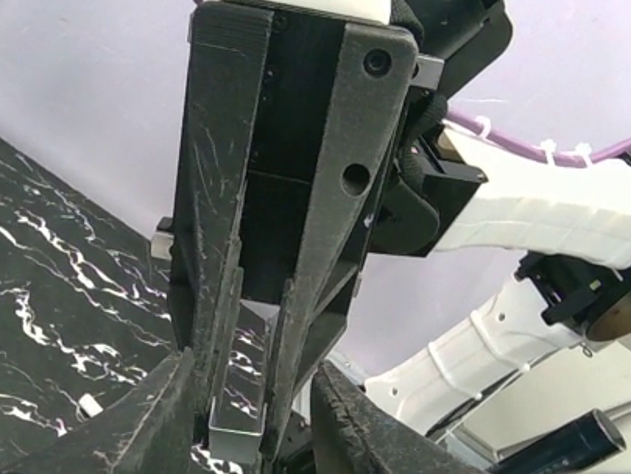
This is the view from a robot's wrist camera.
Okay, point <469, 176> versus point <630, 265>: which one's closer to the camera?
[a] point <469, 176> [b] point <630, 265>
a
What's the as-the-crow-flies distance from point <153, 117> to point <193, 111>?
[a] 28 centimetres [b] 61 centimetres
b
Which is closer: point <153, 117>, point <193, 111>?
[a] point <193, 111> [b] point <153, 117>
a
